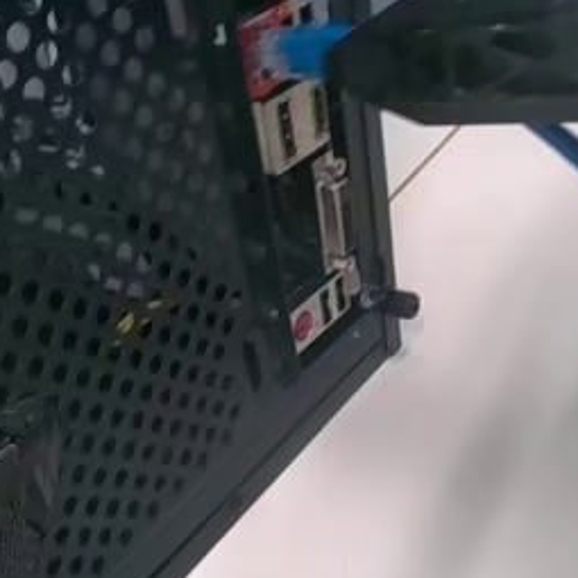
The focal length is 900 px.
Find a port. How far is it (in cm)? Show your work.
Location: (291, 134)
Opposite edges: (284, 90), (299, 159)
Size in pixels = sqrt((299 - 284)^2 + (159 - 90)^2) = 71 px
Actual size: about 1.9 cm
Depth = focal length * actual size / size in pixels = 900 * 1.9 / 71 = 24.1 cm
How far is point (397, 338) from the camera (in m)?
0.314
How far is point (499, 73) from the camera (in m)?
0.167
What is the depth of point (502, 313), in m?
0.323
